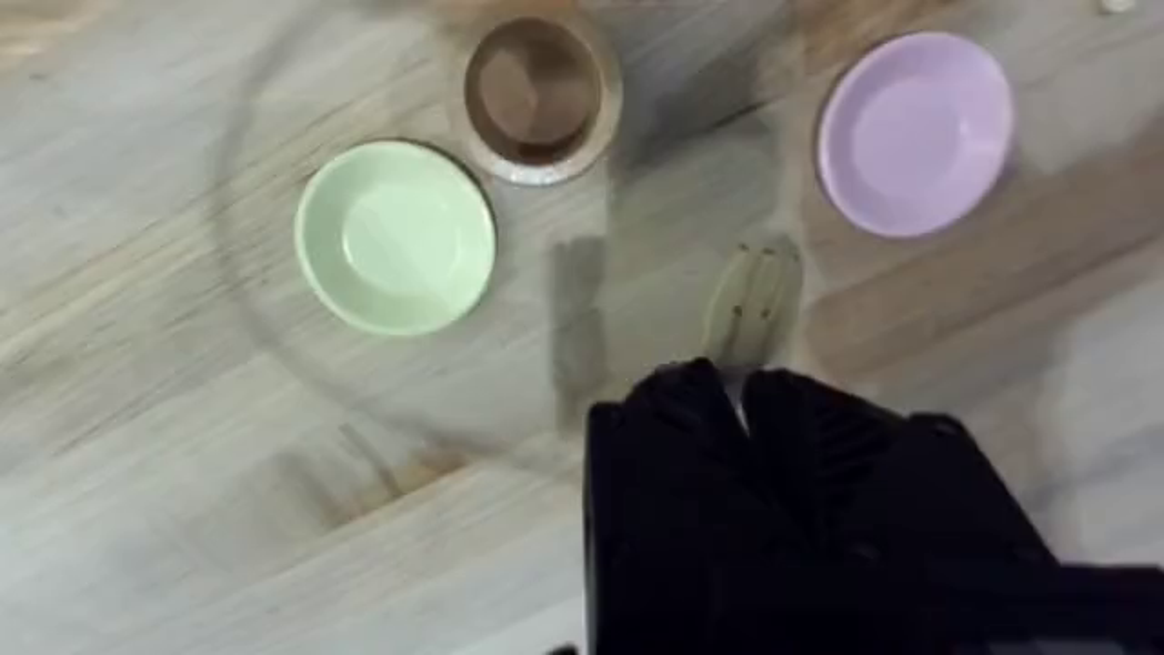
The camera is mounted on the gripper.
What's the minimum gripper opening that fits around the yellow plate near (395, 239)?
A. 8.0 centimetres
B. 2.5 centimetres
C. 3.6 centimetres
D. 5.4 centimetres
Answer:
A
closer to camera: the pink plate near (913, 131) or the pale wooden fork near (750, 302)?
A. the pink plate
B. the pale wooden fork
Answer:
B
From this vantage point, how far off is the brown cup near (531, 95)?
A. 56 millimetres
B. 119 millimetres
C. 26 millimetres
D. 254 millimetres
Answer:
D
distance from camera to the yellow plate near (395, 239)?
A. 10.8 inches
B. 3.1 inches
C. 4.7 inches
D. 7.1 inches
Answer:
A
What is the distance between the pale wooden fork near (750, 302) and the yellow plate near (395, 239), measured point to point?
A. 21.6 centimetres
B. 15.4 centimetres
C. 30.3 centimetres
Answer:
B
